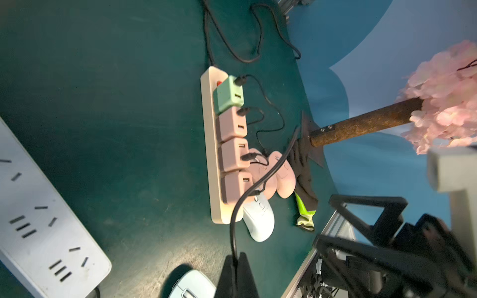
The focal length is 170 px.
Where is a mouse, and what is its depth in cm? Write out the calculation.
Location: (259, 218)
Edge pixels: (246, 224), (272, 212)
Span in the image = sqrt((272 - 246)^2 + (224 - 212)^2) = 29 px
True span: about 5.3 cm
Depth = focal length * true span / span in the image = 170 * 5.3 / 29 = 31.1 cm
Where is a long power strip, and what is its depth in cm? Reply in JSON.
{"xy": [52, 255], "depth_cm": 13.5}
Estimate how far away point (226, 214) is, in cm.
25.3
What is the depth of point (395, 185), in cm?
52.7
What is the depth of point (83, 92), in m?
0.189
